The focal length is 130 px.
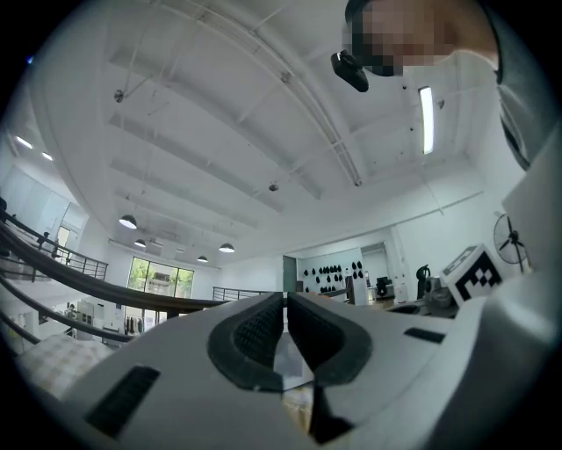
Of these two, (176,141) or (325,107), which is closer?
(325,107)

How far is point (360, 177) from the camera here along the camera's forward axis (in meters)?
2.819

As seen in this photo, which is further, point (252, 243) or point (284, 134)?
point (252, 243)

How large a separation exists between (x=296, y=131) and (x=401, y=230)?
9.759 feet

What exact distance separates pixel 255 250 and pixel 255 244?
0.247 metres

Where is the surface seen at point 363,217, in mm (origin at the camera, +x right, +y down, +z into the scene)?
(1929, -169, 2871)

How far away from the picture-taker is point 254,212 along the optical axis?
4652mm

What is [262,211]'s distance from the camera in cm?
461.9

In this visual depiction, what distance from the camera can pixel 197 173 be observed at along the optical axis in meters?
2.987

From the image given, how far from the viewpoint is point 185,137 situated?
2090 mm

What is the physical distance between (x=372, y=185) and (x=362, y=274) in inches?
117.50

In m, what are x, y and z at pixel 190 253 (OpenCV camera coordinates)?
(-4.602, 1.451, 5.771)

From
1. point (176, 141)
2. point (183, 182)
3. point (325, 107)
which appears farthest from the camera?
point (183, 182)

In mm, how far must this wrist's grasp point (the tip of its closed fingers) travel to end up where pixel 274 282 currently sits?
4691

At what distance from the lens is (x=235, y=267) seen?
5910 millimetres

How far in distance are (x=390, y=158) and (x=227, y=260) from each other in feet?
23.476

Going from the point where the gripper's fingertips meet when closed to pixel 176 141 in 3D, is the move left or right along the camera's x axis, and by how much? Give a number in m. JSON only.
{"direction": "left", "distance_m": 2.300}

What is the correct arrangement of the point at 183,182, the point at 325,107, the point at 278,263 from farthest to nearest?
the point at 278,263 > the point at 183,182 > the point at 325,107

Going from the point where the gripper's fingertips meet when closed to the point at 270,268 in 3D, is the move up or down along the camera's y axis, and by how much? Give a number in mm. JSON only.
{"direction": "down", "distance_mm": 1521}

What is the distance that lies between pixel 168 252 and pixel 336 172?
6.866 meters

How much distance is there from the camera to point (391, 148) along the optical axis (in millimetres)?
2135

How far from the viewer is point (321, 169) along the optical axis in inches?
116.24

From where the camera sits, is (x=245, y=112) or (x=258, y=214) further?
(x=258, y=214)

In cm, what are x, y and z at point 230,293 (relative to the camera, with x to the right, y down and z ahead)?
(-235.2, 312.5, 541.5)

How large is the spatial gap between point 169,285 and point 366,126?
29.436ft

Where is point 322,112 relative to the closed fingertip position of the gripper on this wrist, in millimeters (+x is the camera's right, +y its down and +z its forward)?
(593, -1713, 1466)

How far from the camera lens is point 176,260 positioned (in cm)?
525.9
